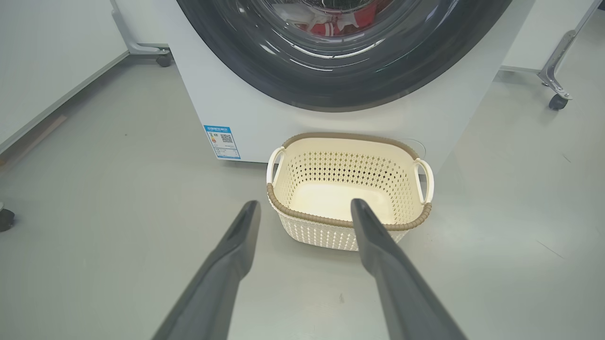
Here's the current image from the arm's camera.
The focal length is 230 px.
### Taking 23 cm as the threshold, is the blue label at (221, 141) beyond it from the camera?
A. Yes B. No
A.

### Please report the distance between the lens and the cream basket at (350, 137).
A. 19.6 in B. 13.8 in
A.

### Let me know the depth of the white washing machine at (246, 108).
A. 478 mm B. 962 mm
A.

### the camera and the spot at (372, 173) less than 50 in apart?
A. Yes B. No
A.

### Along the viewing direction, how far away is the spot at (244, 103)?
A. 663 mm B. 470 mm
B.

